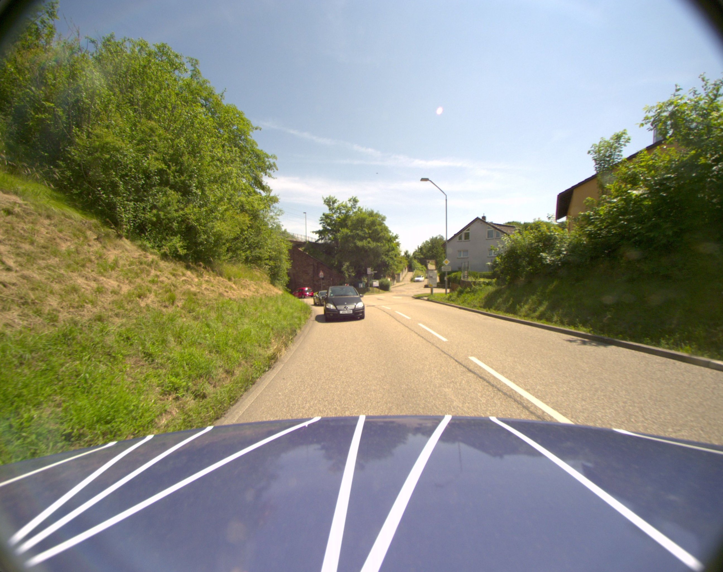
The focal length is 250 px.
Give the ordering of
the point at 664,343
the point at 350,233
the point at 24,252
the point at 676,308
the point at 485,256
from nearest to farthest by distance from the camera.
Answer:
the point at 24,252, the point at 664,343, the point at 676,308, the point at 350,233, the point at 485,256

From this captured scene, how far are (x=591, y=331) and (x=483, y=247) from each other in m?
36.8

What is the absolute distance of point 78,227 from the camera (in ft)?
17.7

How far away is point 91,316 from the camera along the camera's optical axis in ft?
11.7

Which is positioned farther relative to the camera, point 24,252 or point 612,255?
point 612,255

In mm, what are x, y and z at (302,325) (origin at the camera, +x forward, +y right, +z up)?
(9994, -2392, -1450)

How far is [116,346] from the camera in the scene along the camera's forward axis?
131 inches

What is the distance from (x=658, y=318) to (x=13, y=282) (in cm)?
1207

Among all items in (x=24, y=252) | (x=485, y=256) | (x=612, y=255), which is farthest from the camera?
(x=485, y=256)

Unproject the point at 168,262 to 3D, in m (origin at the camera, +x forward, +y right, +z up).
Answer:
(6.93, -5.32, 0.72)

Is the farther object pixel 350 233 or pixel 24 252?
pixel 350 233

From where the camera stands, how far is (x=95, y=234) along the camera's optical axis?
18.4 ft

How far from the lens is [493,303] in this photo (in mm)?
12857

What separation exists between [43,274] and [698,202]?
533 inches

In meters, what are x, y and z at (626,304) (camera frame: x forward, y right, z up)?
(7.09, 7.35, -0.42)

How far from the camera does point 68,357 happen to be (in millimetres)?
2781

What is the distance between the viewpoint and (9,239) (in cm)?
404

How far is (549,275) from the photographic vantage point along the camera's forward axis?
37.3 ft

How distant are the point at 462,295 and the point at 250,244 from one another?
13.1m

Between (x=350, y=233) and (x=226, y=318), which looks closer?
(x=226, y=318)

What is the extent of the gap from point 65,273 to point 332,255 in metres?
40.8

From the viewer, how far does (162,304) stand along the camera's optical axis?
4901 millimetres

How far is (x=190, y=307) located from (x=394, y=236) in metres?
44.2
